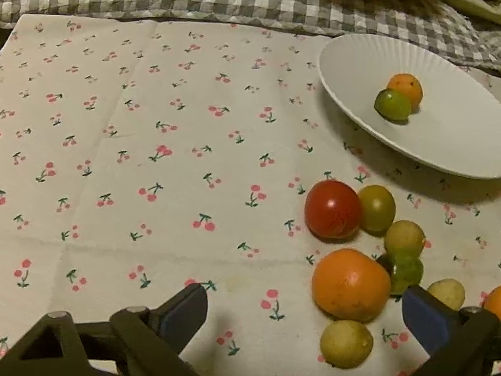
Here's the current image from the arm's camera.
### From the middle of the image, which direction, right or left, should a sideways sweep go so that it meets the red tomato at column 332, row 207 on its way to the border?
right

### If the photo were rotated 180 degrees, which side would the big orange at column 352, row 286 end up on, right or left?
left

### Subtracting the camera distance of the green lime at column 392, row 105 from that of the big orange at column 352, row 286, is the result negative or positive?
negative

